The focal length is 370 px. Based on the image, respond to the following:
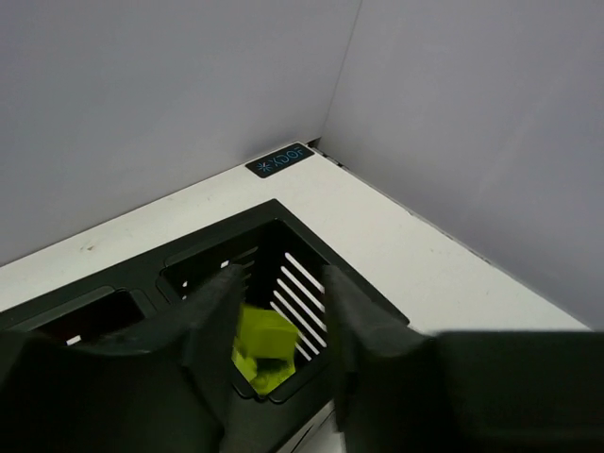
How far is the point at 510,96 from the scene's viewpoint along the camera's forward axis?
1.327ft

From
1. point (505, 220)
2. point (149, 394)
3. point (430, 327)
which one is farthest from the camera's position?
point (505, 220)

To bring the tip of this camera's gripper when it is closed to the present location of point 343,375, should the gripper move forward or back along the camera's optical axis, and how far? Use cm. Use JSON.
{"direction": "back", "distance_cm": 7.2}

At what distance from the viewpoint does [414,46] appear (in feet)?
1.462

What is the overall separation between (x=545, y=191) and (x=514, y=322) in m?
0.159

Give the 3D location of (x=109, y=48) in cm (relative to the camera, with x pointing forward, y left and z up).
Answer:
(26.2, 13.2, 13.0)

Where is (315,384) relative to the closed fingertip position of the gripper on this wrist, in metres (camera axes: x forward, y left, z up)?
(0.000, -0.014, -0.046)

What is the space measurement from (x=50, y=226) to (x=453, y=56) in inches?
17.78

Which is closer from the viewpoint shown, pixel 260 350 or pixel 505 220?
pixel 260 350

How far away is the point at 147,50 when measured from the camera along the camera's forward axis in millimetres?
285

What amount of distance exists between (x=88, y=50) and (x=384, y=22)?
352mm

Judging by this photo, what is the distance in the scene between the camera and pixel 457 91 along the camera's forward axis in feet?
1.433

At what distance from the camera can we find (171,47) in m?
0.299

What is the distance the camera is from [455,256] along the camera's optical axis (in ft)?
1.421

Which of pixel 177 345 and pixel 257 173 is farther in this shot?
pixel 257 173

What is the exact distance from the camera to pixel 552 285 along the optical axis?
458 millimetres

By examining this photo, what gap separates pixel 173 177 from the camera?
0.390 m

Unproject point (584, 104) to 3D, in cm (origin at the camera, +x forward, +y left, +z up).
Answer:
(36.7, -29.0, 12.6)

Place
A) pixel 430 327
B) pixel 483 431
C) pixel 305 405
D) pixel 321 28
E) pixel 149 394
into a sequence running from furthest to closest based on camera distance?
pixel 321 28 → pixel 430 327 → pixel 305 405 → pixel 149 394 → pixel 483 431

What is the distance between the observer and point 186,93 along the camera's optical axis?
1.113 ft

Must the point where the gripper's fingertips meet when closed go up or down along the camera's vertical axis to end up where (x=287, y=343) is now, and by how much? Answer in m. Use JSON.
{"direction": "down", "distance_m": 0.048}

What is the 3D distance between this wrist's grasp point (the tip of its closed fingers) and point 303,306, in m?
0.099

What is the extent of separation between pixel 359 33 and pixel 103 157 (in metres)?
0.358

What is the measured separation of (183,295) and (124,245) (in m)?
0.173

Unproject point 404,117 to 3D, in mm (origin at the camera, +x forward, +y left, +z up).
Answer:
(492, -146, 150)

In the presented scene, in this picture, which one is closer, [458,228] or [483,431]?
[483,431]

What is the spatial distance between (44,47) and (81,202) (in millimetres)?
130
